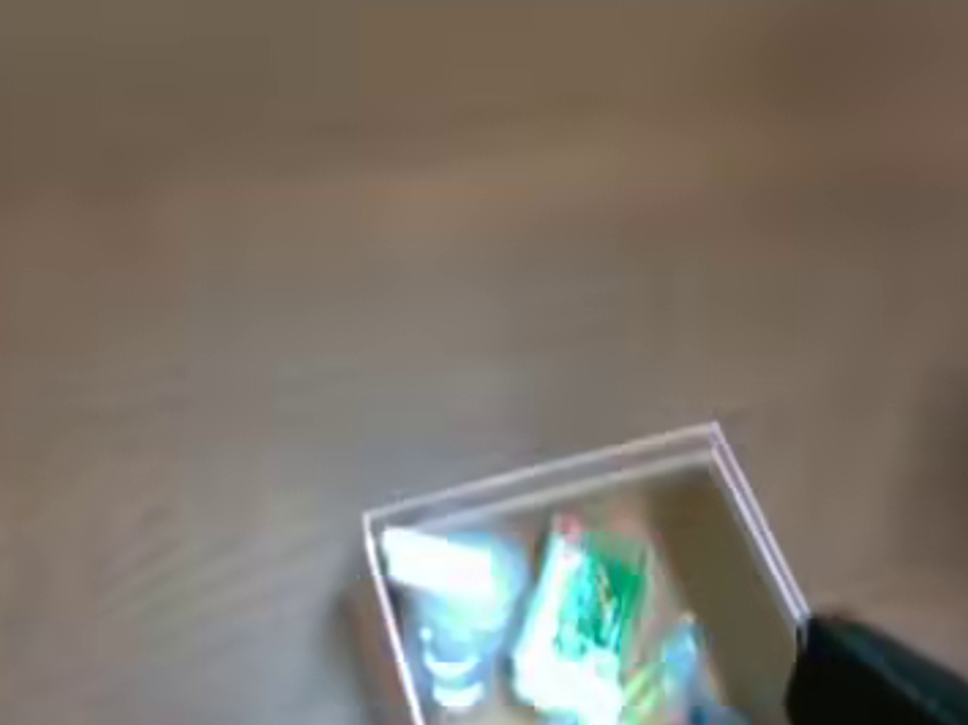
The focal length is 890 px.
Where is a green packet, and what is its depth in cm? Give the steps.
Position in the image: (587, 600)
Edge pixels: (557, 713), (610, 536)
Span in the image = √((610 − 557)² + (713 − 536)²) = 185 px
Physical span ≈ 10.0 cm
Depth = focal length × physical span / span in the image = 890 × 10.0 / 185 = 48.1 cm
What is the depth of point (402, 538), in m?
0.395
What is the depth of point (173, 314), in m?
0.555
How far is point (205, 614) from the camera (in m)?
0.472
